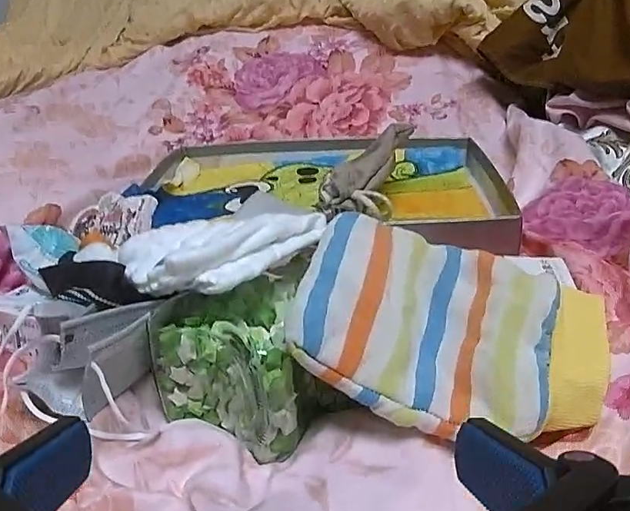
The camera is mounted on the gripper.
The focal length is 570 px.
Input: From this vantage point, how far off is the shallow tray @ (x=490, y=182) in centimetres? Return JSON.
Output: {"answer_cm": 53.6}
Input: What is the true 3D distance from the beige drawstring pouch @ (x=363, y=178) to pixel (x=12, y=326) in centimetres? Return JSON.
Output: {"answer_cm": 30.6}
Input: Tell me the distance from the viewpoint to the striped cloth pouch @ (x=428, y=328). I need it in centimetres. Return JSON.
Output: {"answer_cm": 29.6}
Input: If you stretched a string from the striped cloth pouch @ (x=428, y=328) straight to the shallow tray @ (x=490, y=182), how long would it be in centimetres? Return JSON.
Output: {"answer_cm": 28.6}
Input: does pixel (x=541, y=379) sit closer to the lens than pixel (x=585, y=220) does
Return JSON.
Output: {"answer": true}
Input: How far would I have to move to get from pixel (x=123, y=38) to pixel (x=131, y=99) in a straight line in centimetres? Return JSON.
Output: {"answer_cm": 18.4}
Input: Report the depth value at pixel (x=131, y=99). I need it in centimetres. Return JSON.
Output: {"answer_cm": 74.9}
